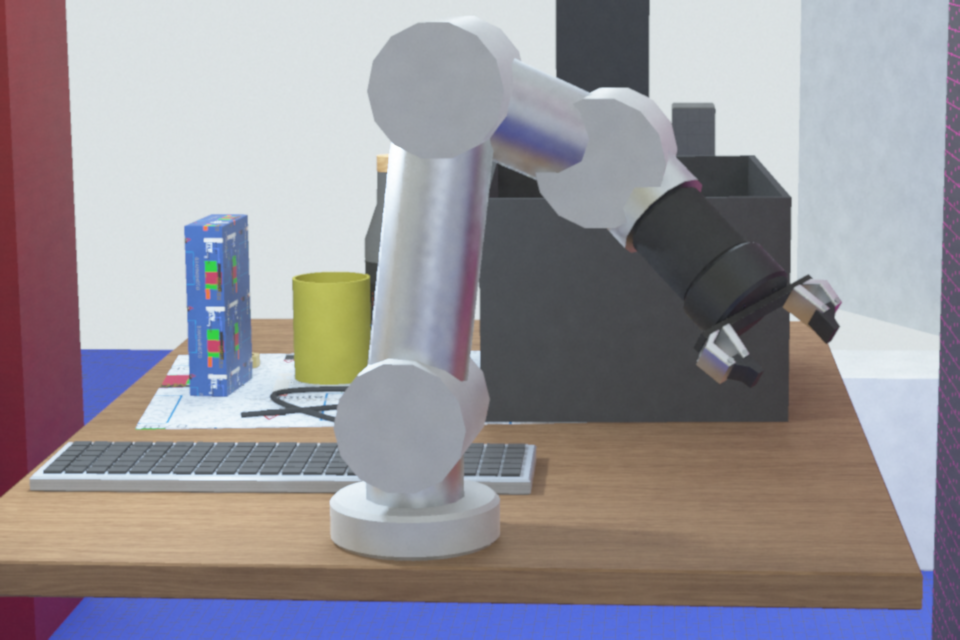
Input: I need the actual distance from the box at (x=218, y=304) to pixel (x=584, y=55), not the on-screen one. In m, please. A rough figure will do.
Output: approx. 3.3 meters
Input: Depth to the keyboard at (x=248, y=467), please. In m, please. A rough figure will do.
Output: approx. 1.9 meters
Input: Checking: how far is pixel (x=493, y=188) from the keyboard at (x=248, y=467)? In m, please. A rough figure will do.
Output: approx. 0.5 meters
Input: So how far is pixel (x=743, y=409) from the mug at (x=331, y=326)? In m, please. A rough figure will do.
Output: approx. 0.5 meters
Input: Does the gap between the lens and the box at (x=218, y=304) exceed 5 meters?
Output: no
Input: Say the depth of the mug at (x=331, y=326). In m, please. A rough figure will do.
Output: approx. 2.3 meters
